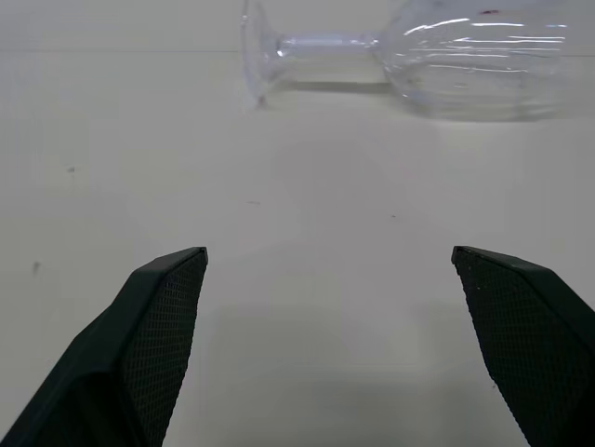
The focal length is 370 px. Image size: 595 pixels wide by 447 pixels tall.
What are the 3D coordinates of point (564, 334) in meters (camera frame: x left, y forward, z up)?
(-0.046, 0.061, -0.019)

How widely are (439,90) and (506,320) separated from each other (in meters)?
0.180

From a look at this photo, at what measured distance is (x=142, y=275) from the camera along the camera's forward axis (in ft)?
0.243

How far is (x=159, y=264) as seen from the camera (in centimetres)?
7.9

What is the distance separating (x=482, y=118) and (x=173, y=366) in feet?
0.708

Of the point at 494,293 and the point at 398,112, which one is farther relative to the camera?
the point at 398,112

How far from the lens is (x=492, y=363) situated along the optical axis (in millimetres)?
82

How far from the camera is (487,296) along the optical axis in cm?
8.5

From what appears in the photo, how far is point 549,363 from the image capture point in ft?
0.212

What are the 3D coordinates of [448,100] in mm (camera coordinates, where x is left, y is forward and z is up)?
(-92, 218, 74)

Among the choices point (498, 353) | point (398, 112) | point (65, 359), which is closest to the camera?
point (65, 359)

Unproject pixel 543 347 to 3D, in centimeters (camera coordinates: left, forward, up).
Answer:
(-4.6, 6.6, -2.3)

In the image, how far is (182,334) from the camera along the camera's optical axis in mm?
81

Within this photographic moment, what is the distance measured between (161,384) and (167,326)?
11 millimetres

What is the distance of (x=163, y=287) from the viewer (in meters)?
0.072

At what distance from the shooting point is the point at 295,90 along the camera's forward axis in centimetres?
23.8

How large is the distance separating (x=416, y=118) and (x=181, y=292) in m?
0.183

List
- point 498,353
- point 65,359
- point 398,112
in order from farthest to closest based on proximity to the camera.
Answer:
point 398,112 > point 498,353 > point 65,359

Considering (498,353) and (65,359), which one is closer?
(65,359)

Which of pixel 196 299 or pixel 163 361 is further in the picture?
pixel 196 299

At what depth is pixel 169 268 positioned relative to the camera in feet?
0.252

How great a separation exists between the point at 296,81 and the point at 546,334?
21.5 centimetres
